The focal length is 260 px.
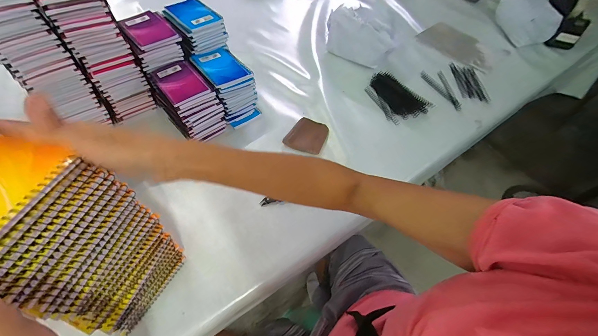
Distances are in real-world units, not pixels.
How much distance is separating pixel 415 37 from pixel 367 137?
1.549 ft

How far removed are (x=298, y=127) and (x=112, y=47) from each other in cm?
41.9

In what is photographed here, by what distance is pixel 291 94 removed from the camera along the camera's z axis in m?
0.718

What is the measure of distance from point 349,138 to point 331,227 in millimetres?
255

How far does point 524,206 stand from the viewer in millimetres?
213

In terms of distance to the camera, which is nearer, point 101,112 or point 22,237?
point 22,237

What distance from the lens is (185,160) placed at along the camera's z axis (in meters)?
0.260

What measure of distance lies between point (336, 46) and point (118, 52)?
59.3 cm

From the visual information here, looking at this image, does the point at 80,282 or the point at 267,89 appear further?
the point at 267,89

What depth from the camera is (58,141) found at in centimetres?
20.8

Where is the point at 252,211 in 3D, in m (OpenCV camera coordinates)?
(-0.095, 0.088, 0.521)

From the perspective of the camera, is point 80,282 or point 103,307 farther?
point 103,307

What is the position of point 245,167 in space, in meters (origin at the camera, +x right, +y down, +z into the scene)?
(-0.060, -0.001, 0.286)

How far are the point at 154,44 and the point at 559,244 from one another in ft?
2.268

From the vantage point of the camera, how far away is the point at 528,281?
0.187 metres

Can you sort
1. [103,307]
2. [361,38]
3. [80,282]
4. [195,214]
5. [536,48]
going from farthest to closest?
1. [536,48]
2. [361,38]
3. [195,214]
4. [103,307]
5. [80,282]

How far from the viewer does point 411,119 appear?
2.270 ft

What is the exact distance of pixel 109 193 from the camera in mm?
277

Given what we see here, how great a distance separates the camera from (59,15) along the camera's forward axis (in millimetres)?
449

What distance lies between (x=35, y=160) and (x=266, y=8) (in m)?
1.064

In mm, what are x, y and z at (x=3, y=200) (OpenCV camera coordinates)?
(-235, 26, 206)

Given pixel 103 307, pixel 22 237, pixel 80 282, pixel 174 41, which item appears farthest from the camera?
pixel 174 41

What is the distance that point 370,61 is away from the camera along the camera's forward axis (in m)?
0.775
